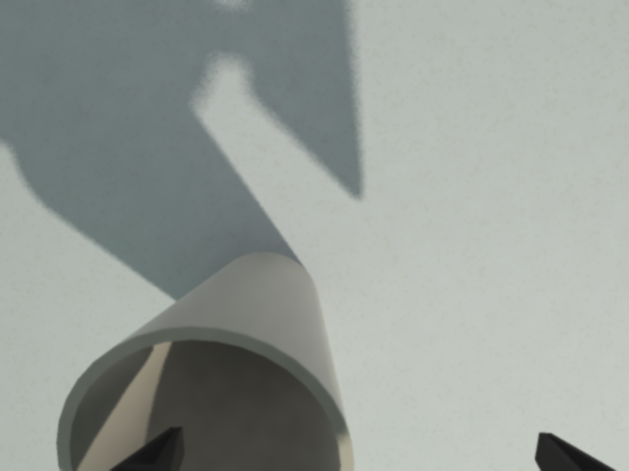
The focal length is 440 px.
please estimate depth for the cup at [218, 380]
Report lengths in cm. 16.8 centimeters
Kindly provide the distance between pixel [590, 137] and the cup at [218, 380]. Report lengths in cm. 17.0 centimeters
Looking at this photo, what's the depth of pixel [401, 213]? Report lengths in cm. 18.1 centimeters
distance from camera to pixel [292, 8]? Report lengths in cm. 16.5 centimeters
